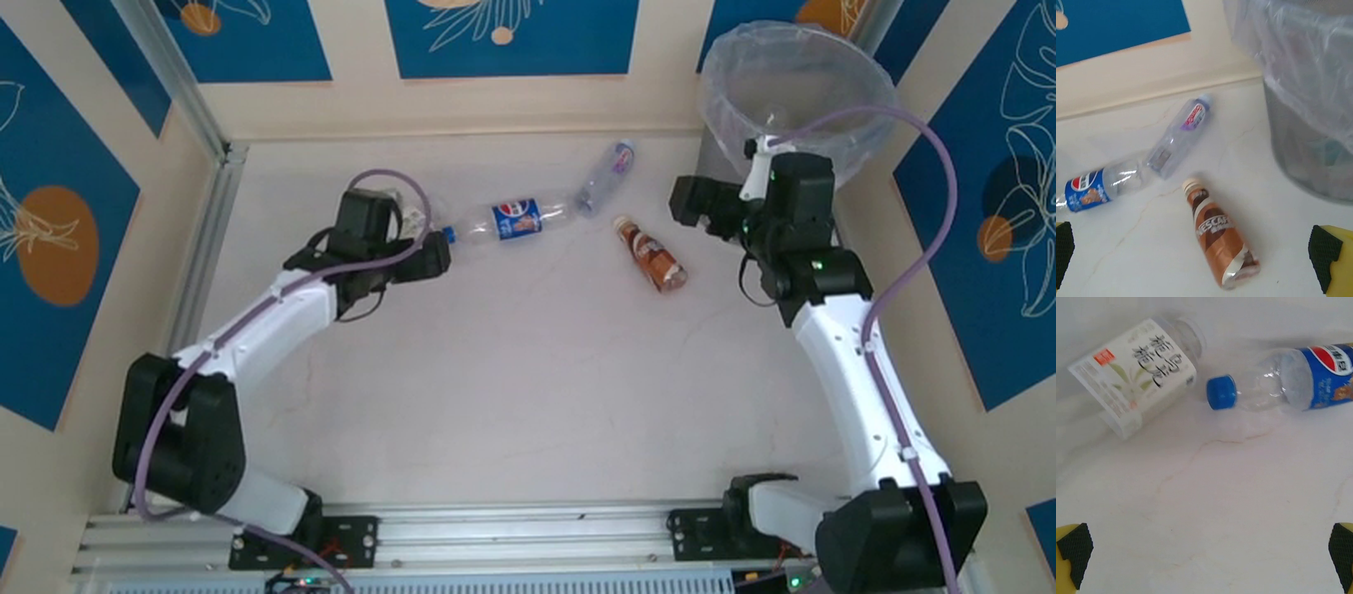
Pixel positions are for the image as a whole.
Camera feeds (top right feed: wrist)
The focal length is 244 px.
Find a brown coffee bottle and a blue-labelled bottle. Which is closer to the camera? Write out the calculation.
Brown coffee bottle: pixel (1220, 237), depth ≈ 30.2 cm
Blue-labelled bottle: pixel (1090, 189), depth ≈ 41.4 cm
Comparison: 30.2 < 41.4
Closer to the camera: brown coffee bottle
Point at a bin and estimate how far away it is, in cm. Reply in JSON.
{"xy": [1325, 142], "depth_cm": 23.9}
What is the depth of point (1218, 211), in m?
0.334
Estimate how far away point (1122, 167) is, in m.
0.423
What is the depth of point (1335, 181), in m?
0.293
